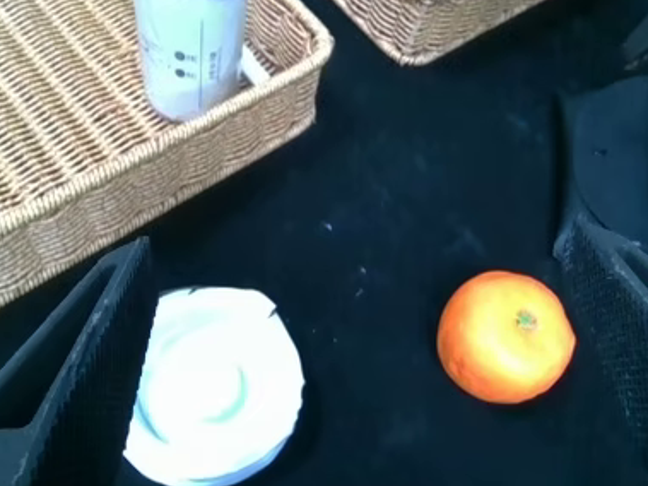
[request] does the spot at pixel x=534, y=57 sit further than 760 millimeters away from the lens
[reply] Nope.
[request] Say the depth of the spot at pixel x=178, y=320.
[reply] About 292 millimeters.
[request] Judge whether the spot at pixel x=447, y=230 lies more than 200 millimeters away from the camera.
[reply] Yep.
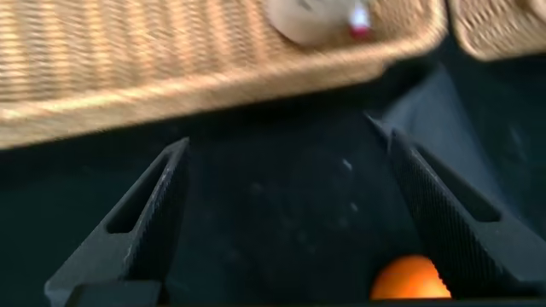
[request] does the spot at pixel x=362, y=126 sit further than 310 millimeters away from the lens
[reply] Nope.
[request] Say the depth of the spot at pixel x=455, y=206.
[reply] About 80 millimeters.
[request] Judge whether the spot at pixel x=84, y=279 lies more than 110 millimeters away from the camera.
[reply] Nope.
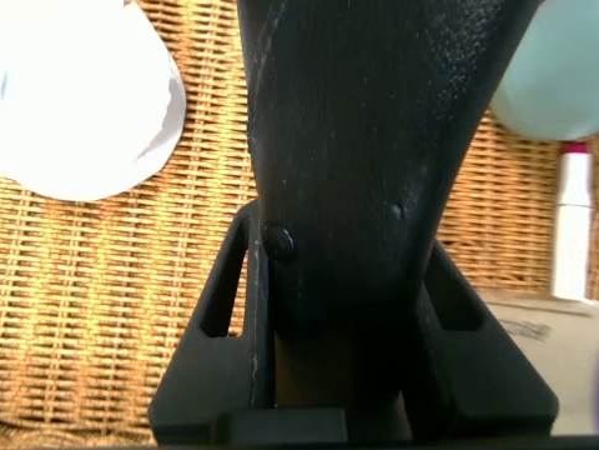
[request] does the spot at pixel x=191, y=295 sit further than 300 millimeters away from the lens
[reply] Nope.
[request] Say the depth of the spot at pixel x=443, y=303.
[reply] About 88 millimeters.
[request] Judge whether the spot at pixel x=308, y=158 lies more than 100 millimeters away from the camera.
[reply] Nope.
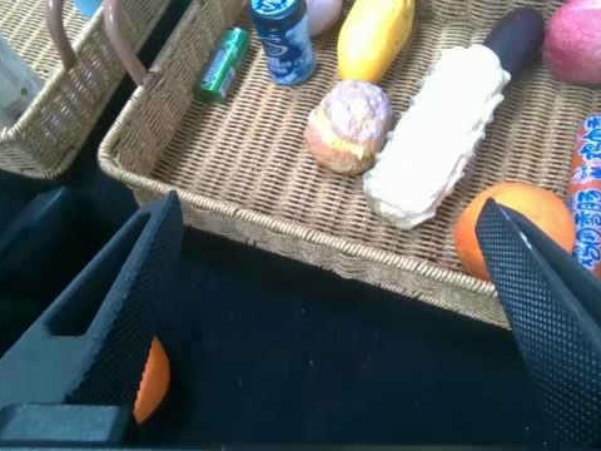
[request] does the spot at pixel x=323, y=182 sit further than 500 millimeters away from the lens
[reply] Nope.
[request] Say the depth of the spot at pixel x=333, y=107.
[reply] About 327 millimeters.
[request] Judge whether the spot at pixel x=274, y=100 lies more than 590 millimeters away from the camera.
[reply] Nope.
